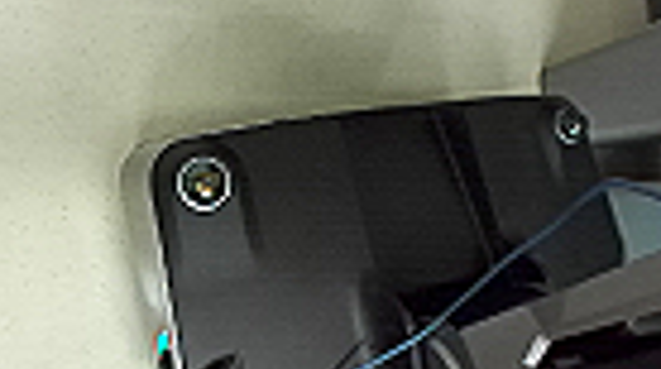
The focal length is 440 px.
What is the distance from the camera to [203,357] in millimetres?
408

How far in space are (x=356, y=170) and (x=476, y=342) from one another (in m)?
0.236

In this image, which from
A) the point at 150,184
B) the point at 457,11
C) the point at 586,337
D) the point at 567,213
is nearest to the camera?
the point at 586,337

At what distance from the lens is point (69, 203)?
0.623 m

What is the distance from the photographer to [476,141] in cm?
59.3

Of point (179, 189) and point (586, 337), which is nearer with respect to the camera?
point (586, 337)

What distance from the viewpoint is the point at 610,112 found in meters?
0.949

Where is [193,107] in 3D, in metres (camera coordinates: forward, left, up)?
(0.710, 0.228, 0.128)

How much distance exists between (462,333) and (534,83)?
0.836 meters

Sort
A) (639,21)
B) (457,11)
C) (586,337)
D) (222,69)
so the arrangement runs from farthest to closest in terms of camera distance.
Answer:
(639,21), (457,11), (222,69), (586,337)

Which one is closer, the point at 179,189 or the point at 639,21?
the point at 179,189

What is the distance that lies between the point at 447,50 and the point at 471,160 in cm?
46.5

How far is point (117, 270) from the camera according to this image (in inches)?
25.19

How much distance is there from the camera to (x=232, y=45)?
2.468 ft

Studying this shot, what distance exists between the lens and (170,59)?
2.307 feet

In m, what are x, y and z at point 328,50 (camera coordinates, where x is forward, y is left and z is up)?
(0.838, 0.006, 0.258)

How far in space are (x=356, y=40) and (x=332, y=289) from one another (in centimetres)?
57.2

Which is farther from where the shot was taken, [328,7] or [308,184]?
[328,7]

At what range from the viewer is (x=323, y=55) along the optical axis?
833 mm

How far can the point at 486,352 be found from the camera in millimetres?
408

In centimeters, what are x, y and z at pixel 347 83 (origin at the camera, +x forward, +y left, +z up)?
(84.9, -3.1, 19.6)

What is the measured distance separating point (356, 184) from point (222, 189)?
0.583 feet

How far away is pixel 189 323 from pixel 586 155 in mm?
609
